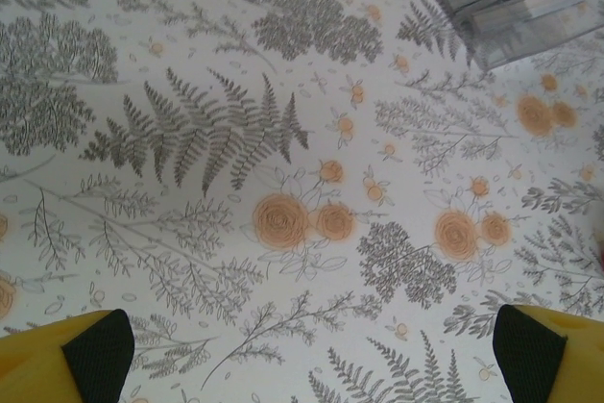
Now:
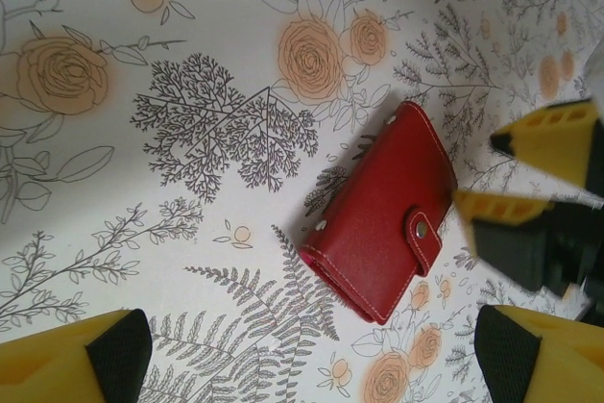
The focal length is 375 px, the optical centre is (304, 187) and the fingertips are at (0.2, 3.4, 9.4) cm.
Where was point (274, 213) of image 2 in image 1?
[423, 322]
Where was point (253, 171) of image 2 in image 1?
[413, 292]
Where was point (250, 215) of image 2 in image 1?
[408, 319]
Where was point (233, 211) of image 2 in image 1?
[399, 312]
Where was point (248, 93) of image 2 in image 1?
[416, 247]
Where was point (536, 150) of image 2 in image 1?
out of view
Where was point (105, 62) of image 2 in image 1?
[351, 219]
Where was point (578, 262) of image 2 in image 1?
out of view
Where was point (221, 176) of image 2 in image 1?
[395, 289]
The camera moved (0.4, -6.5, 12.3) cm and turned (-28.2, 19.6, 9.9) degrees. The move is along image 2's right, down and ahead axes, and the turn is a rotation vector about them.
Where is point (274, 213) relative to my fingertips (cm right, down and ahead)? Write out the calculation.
Match in image 1: (423, 322)
Lens distortion: small
Corrected for the turn = (423, 322) rotated by (28.2, -19.6, -9.9) degrees = (291, 119)
Parallax in y = 119 − 213 = -94 px
Pixels from centre = 119 − 187 = -68 px
Depth = (focal length × move down − pixels from centre × move ahead) ÷ parallax = (375 × (-6.5) − (-68) × 12.3) ÷ (-94) = (-2437.5 − (-836.4)) ÷ (-94) = -1601.1 ÷ (-94) = 17.0 cm
Right of the camera = (x − centre x) × depth ÷ focal length = (274 − 304) × 17.0 ÷ 375 = -1.4 cm
Down from the camera = (y − centre y) × depth ÷ focal length = (213 − 187) × 17.0 ÷ 375 = 1.2 cm
From the fingertips = (right, down, depth) − fingertips = (-1.4, 1.2, 17.0) − (0.2, 3.4, 9.4) = (-1.6, -2.2, 7.6) cm
Between the fingers? no
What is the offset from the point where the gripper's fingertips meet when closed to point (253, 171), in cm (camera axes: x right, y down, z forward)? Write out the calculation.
Match in image 1: (413, 292)
Lens distortion: small
Corrected for the turn = (413, 292) rotated by (28.2, -19.6, -9.9) degrees = (279, 94)
Parallax in y = 94 − 171 = -77 px
Pixels from centre = 94 − 187 = -93 px
Depth = (focal length × move down − pixels from centre × move ahead) ÷ parallax = (375 × (-6.5) − (-93) × 12.3) ÷ (-77) = (-2437.5 − (-1143.9)) ÷ (-77) = -1293.6 ÷ (-77) = 16.8 cm
Right of the camera = (x − centre x) × depth ÷ focal length = (253 − 304) × 16.8 ÷ 375 = -2.3 cm
Down from the camera = (y − centre y) × depth ÷ focal length = (171 − 187) × 16.8 ÷ 375 = -0.7 cm
From the fingertips = (right, down, depth) − fingertips = (-2.3, -0.7, 16.8) − (0.2, 3.4, 9.4) = (-2.5, -4.1, 7.4) cm
Between the fingers? no
